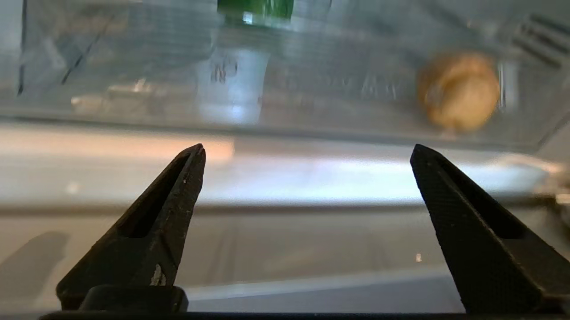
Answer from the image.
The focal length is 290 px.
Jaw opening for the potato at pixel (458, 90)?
7.4 cm or so.
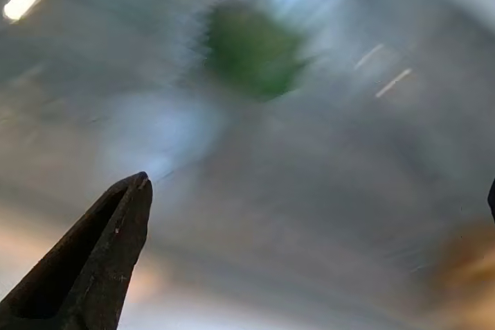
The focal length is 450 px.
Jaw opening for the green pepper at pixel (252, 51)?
4.1 cm or so.
